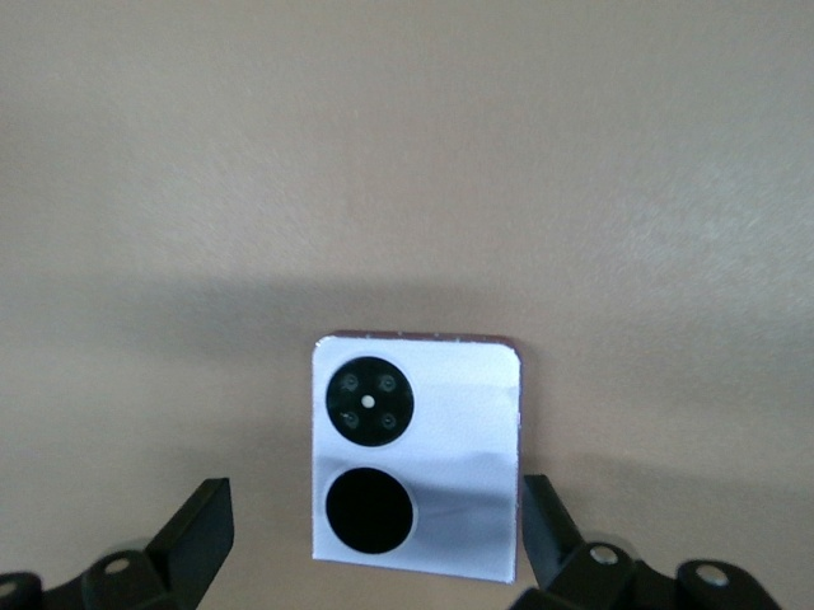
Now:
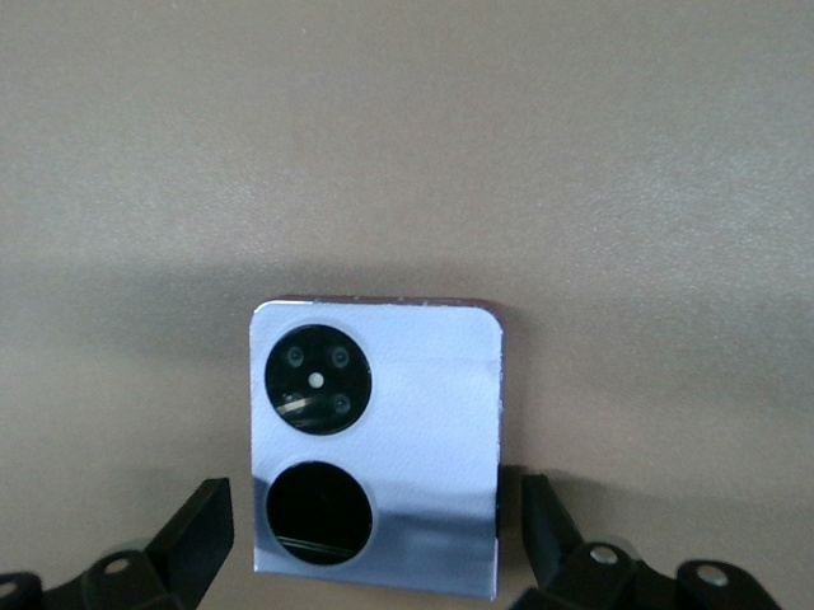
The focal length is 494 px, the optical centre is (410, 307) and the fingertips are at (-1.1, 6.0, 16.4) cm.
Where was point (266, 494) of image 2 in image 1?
[325, 495]
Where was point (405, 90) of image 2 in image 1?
[440, 163]
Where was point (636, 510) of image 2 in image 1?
[644, 489]
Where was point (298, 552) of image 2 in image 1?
[350, 543]
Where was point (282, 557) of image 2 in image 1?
[337, 547]
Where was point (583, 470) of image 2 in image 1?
[594, 457]
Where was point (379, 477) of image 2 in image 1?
[418, 481]
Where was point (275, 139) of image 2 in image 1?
[331, 199]
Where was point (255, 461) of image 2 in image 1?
[315, 467]
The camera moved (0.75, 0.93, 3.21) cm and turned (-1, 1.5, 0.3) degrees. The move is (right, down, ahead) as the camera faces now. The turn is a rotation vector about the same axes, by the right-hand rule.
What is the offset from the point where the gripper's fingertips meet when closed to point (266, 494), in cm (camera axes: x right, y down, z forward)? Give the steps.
Same point in image 1: (325, 495)
Lens distortion: small
Without the rotation = (325, 495) rotated by (1, -1.5, -0.3) degrees = (313, 487)
Parallax in x = 313 - 266 = 47 px
Pixels from centre = 313 - 410 = -97 px
Depth = (focal length · move right - pixels from centre · move ahead) / parallax = (494 · 0.75 - (-97) · 3.21) / 47 = (370.5 - (-311.37)) / 47 = 681.87 / 47 = 14.5 cm
Right of the camera = (x - centre x) · depth / focal length = (266 - 410) · 14.5 / 494 = -4.2 cm
Down from the camera = (y - centre y) · depth / focal length = (494 - 307) · 14.5 / 494 = 5.5 cm
From the fingertips = (right, down, depth) - fingertips = (-4.2, 5.5, 14.5) - (-1.1, 6.0, 16.4) = (-3.1, -0.5, -1.9) cm
Between the fingers? maybe
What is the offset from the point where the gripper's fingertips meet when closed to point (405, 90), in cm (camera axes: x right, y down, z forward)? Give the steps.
Same point in image 1: (440, 163)
Lens distortion: small
Without the rotation = (440, 163) rotated by (1, -1.5, -0.3) degrees = (426, 154)
Parallax in y = 154 - 90 = 64 px
Pixels from centre = 154 - 307 = -153 px
Depth = (focal length · move down - pixels from centre · move ahead) / parallax = (494 · 0.93 - (-153) · 3.21) / 64 = (459.42 - (-491.13)) / 64 = 950.55 / 64 = 14.9 cm
Right of the camera = (x - centre x) · depth / focal length = (405 - 410) · 14.9 / 494 = -0.2 cm
Down from the camera = (y - centre y) · depth / focal length = (90 - 307) · 14.9 / 494 = -6.5 cm
From the fingertips = (right, down, depth) - fingertips = (-0.2, -6.5, 14.9) - (-1.1, 6.0, 16.4) = (0.9, -12.5, -1.5) cm
Between the fingers? no
